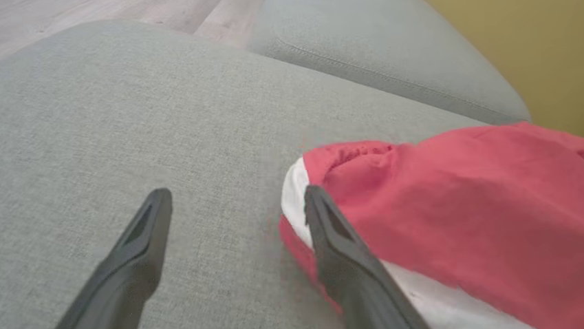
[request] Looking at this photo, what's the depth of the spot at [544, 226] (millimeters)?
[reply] 208 mm
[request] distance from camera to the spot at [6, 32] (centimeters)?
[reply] 93.7 cm
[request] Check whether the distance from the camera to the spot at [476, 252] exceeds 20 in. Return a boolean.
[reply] false
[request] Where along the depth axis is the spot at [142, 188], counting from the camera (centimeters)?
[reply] 20.4 cm
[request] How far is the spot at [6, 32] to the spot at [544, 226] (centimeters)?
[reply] 136.6 cm
